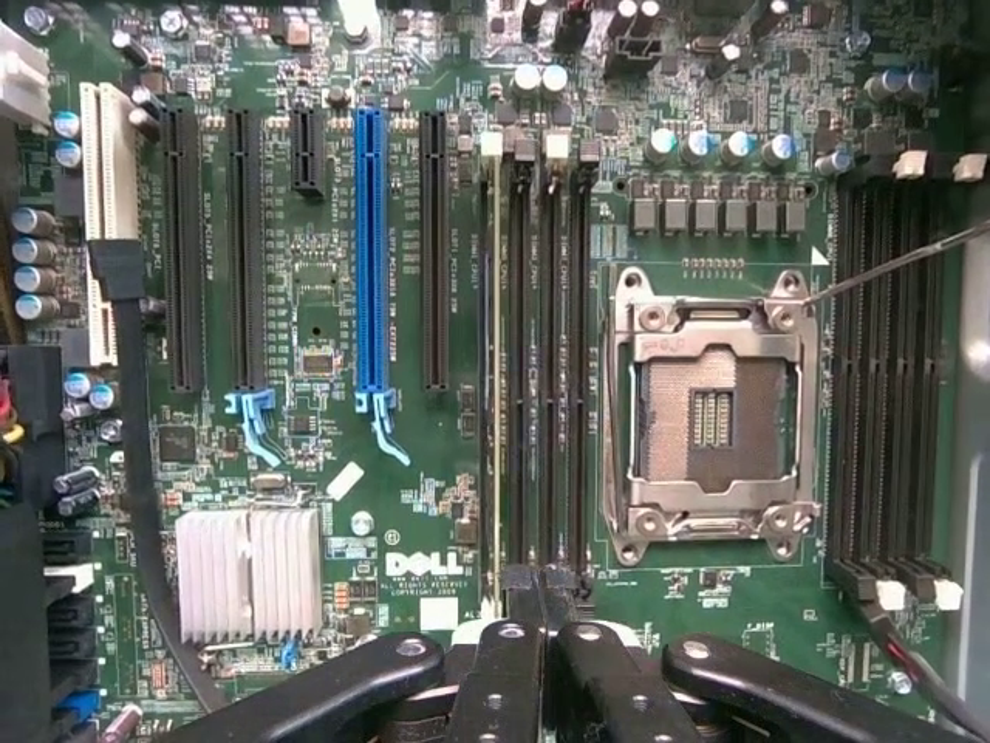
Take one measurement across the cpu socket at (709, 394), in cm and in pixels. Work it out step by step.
Real size ≈ 8.3 cm
Edges: (709, 298), (711, 538)
Size in pixels = √((711 − 709)² + (538 − 298)²) = 240 px
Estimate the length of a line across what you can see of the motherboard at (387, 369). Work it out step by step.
Real size ≈ 30.9 cm
Edges: (47, 371), (953, 366)
Size in pixels = √((953 − 47)² + (371 − 366)²) = 906 px
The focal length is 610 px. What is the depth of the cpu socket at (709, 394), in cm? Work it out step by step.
Depth = focal length × real size ÷ size in pixels = 610 × 8.3 ÷ 240 = 21.1 cm
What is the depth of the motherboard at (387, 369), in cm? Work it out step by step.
Depth = focal length × real size ÷ size in pixels = 610 × 30.9 ÷ 906 = 20.8 cm
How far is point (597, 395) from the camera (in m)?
0.209
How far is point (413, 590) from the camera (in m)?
0.211
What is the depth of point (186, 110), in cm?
18.9
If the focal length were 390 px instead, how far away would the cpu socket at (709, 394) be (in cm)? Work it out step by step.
Depth = focal length × real size ÷ size in pixels = 390 × 8.3 ÷ 240 = 13.5 cm
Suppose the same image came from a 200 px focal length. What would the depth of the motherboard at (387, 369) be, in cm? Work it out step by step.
Depth = focal length × real size ÷ size in pixels = 200 × 30.9 ÷ 906 = 6.8 cm
